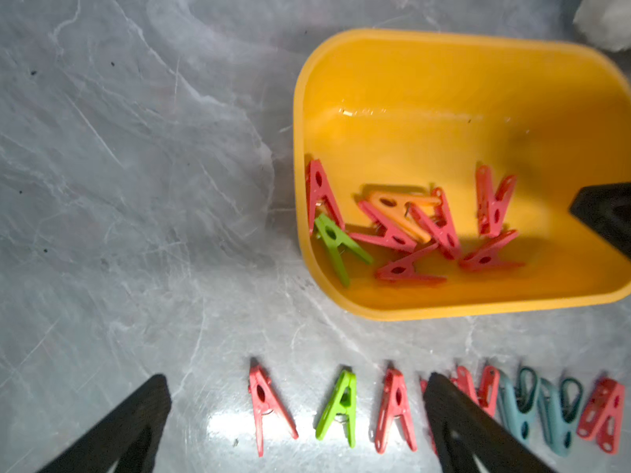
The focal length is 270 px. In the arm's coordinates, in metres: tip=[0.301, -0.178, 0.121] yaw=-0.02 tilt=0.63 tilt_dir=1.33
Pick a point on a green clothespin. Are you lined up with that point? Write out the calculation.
Green clothespin: pixel (342, 405)
Spot straight below the gripper: (280, 328)
Offset right in the picture ≈ 0.047 m
Offset up in the picture ≈ -0.053 m
Picture right, in the arm's axes = (cos(yaw), sin(yaw)) = (cos(-0.02), sin(-0.02)) = (1.000, -0.020)
Picture up, in the arm's axes = (-sin(yaw), cos(yaw)) = (0.020, 1.000)
Move = offset right × picture right + offset up × picture up = 0.047 × (1.000, -0.020) + (-0.053) × (0.020, 1.000) = (0.046, -0.054) m
Target = tip + move = (0.301, -0.178) + (0.046, -0.054) = (0.347, -0.232) m
Length of the move = √(0.046² + (-0.054)²) = 0.071 m
Lined up (within 0.02 m)? 0.071 ≥ 0.02, so no
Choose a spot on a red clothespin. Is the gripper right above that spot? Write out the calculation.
Red clothespin: pixel (266, 403)
Spot straight below the gripper: (280, 328)
Offset right in the picture ≈ -0.010 m
Offset up in the picture ≈ -0.047 m
Picture right, in the arm's axes = (cos(yaw), sin(yaw)) = (cos(-0.02), sin(-0.02)) = (1.000, -0.020)
Picture up, in the arm's axes = (-sin(yaw), cos(yaw)) = (0.020, 1.000)
Move = offset right × picture right + offset up × picture up = -0.010 × (1.000, -0.020) + (-0.047) × (0.020, 1.000) = (-0.011, -0.047) m
Target = tip + move = (0.301, -0.178) + (-0.011, -0.047) = (0.290, -0.225) m
Length of the move = √((-0.011)² + (-0.047)²) = 0.048 m
Lined up (within 0.02 m)? 0.048 ≥ 0.02, so no
